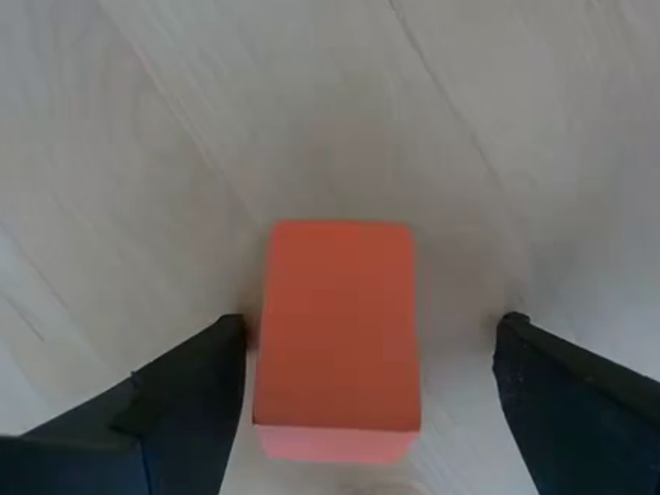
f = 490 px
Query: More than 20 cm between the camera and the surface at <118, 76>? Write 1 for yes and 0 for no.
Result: 0
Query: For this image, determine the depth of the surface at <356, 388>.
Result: Around 8.4 cm.
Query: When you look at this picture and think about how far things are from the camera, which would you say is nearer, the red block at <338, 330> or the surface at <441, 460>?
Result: It looks like the red block at <338, 330> is nearer.
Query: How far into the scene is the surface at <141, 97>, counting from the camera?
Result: The depth is 9.5 cm.
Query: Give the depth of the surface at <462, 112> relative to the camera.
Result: Approximately 9.6 cm.
